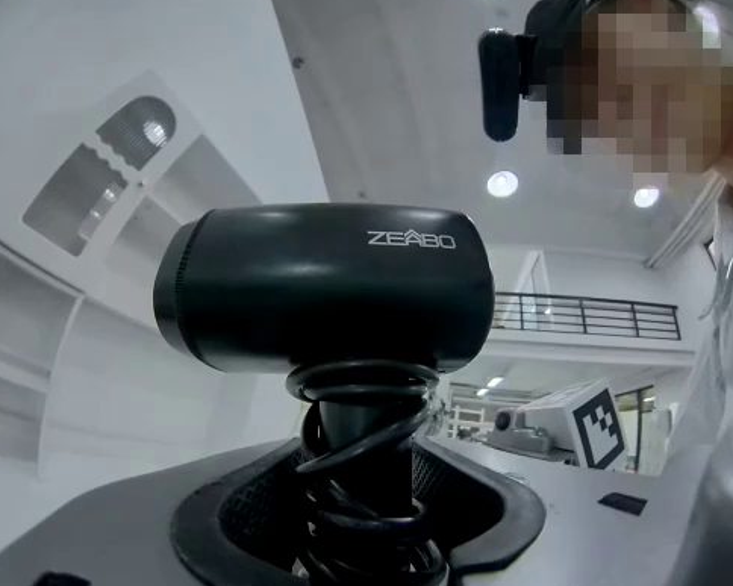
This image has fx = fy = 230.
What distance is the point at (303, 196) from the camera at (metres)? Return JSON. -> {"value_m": 1.535}
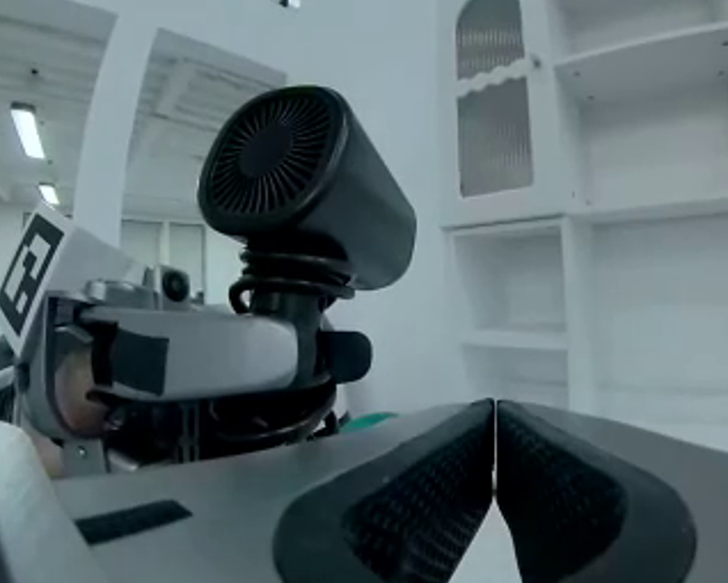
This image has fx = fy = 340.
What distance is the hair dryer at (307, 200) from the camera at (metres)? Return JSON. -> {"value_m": 0.124}
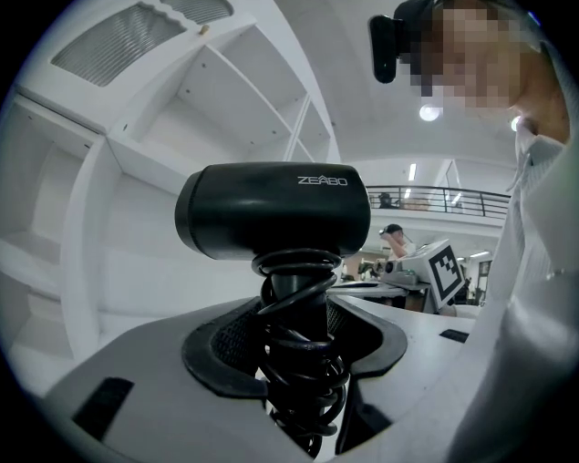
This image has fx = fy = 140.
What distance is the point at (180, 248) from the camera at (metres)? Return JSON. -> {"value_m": 0.401}
